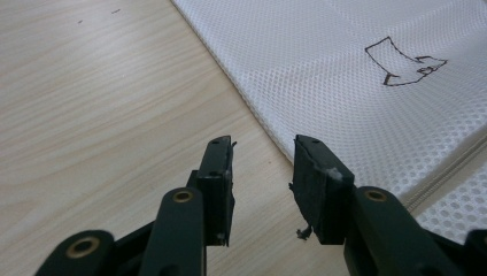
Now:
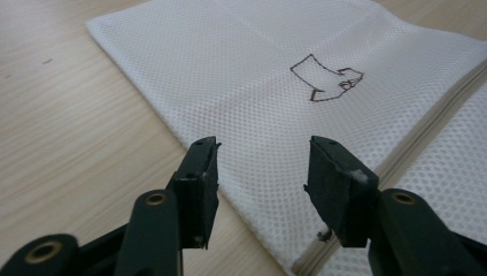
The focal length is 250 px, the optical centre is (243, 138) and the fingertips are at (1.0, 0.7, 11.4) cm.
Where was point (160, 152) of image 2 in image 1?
[225, 110]
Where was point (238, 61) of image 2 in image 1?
[311, 34]
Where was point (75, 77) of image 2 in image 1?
[144, 28]
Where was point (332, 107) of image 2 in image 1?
[406, 92]
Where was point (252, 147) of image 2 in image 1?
[320, 121]
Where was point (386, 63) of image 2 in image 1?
[471, 54]
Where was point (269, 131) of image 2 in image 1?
[338, 108]
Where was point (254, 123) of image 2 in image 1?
[323, 98]
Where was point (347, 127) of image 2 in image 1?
[420, 112]
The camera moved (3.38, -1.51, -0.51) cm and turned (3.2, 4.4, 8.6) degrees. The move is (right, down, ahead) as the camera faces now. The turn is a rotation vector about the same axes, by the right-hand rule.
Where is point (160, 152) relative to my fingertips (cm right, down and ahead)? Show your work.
In image 1: (225, 110)
Lens distortion: small
Without the rotation = (225, 110) rotated by (-3.2, -4.4, -8.6) degrees = (203, 128)
Parallax in x = 203 − 160 = 43 px
Pixels from centre = 203 − 243 = -40 px
Depth = (focal length × move right − pixels from centre × move ahead) / parallax = (250 × 3.38 − (-40) × (-0.51)) / 43 = (845 − 20.4) / 43 = 824.6 / 43 = 19.2 cm
Right of the camera = (x − centre x) × depth / focal length = (160 − 243) × 19.2 / 250 = -6.4 cm
Down from the camera = (y − centre y) × depth / focal length = (152 − 138) × 19.2 / 250 = 1.1 cm
From the fingertips = (right, down, depth) − fingertips = (-6.4, 1.1, 19.2) − (1.0, 0.7, 11.4) = (-7.4, 0.4, 7.8) cm
Between the fingers? no
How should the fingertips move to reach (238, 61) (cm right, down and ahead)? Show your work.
In image 1: (311, 34)
Lens distortion: small
Without the rotation = (311, 34) rotated by (-3.2, -4.4, -8.6) degrees = (275, 44)
Parallax in x = 275 − 238 = 37 px
Pixels from centre = 275 − 243 = 32 px
Depth = (focal length × move right − pixels from centre × move ahead) / parallax = (250 × 3.38 − 32 × (-0.51)) / 37 = (845 − (-16.32)) / 37 = 861.32 / 37 = 23.3 cm
Right of the camera = (x − centre x) × depth / focal length = (238 − 243) × 23.3 / 250 = -0.5 cm
Down from the camera = (y − centre y) × depth / focal length = (61 − 138) × 23.3 / 250 = -7.2 cm
From the fingertips = (right, down, depth) − fingertips = (-0.5, -7.2, 23.3) − (1.0, 0.7, 11.4) = (-1.5, -7.9, 11.9) cm
Between the fingers? no
